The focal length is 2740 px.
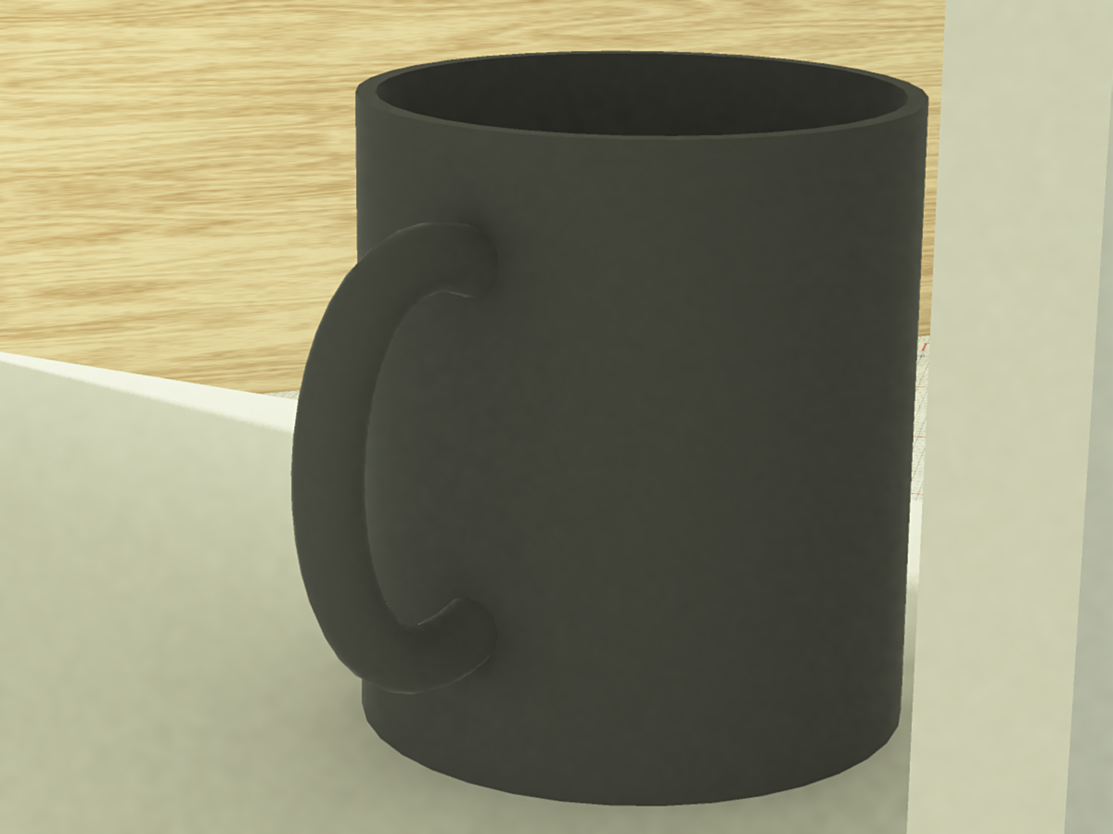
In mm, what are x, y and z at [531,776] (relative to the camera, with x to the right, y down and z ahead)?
(-4, 53, 404)

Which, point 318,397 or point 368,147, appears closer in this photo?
point 318,397

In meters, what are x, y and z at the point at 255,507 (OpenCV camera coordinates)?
(-0.060, 0.018, 0.541)

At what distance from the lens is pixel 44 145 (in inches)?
162.25

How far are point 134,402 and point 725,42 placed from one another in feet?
12.877

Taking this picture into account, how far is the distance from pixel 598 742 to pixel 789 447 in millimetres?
52

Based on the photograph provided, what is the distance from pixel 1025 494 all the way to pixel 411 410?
16.8cm

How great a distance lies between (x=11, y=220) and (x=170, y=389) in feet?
11.793

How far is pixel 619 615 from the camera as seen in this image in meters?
0.394

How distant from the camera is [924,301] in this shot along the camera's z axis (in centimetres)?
473.3

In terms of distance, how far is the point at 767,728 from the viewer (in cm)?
40.4

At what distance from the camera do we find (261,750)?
1.384 ft

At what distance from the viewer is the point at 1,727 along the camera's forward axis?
16.91 inches

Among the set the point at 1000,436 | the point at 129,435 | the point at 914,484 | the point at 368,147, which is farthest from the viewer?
the point at 914,484

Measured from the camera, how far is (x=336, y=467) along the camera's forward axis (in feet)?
1.197

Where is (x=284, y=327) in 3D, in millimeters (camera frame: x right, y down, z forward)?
(-431, -142, 4331)

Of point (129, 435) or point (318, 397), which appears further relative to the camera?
point (129, 435)

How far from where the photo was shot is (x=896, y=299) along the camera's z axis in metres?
0.404

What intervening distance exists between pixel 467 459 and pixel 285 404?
0.735ft

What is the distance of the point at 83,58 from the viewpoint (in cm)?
410.9

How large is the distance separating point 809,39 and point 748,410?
4.203m

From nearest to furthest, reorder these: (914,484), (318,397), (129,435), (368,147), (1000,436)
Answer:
1. (1000,436)
2. (318,397)
3. (368,147)
4. (129,435)
5. (914,484)

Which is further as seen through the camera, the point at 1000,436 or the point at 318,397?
the point at 318,397
